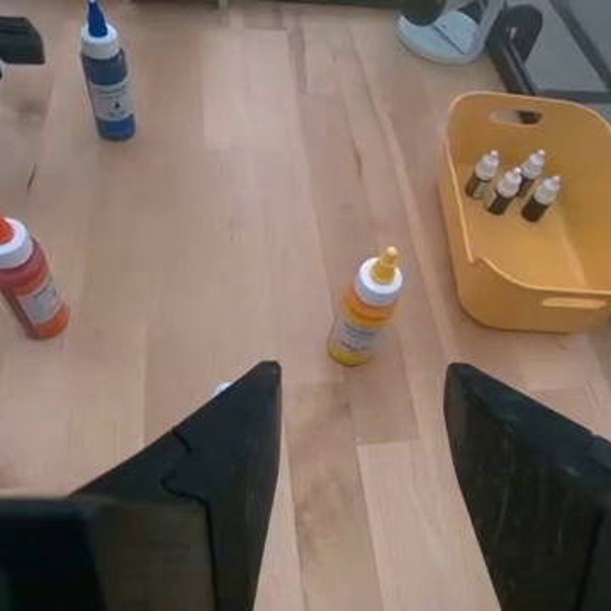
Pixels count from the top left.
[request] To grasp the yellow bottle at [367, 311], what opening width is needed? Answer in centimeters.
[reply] 3.1 centimeters, roughly.
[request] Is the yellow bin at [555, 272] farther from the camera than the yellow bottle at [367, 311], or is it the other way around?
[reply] I think the yellow bin.
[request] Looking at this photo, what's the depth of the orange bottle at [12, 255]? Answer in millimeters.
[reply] I'd estimate 313 millimeters.
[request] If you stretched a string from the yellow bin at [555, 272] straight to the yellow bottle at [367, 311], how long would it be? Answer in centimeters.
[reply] About 22.4 centimeters, straight-line.
